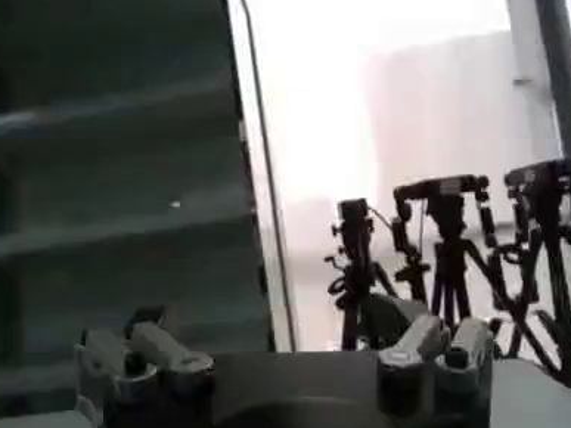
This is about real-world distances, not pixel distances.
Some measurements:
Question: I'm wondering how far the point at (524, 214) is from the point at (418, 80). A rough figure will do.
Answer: 0.6 meters.

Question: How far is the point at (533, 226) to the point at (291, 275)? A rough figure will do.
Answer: 0.7 meters.

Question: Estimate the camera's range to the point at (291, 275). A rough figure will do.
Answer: 1.7 meters.

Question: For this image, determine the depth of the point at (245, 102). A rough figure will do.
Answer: 1.2 meters.

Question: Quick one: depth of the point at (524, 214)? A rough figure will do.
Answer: 1.5 meters.

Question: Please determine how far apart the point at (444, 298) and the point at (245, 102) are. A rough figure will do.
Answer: 0.7 meters.

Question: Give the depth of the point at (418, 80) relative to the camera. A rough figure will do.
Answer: 1.8 meters.

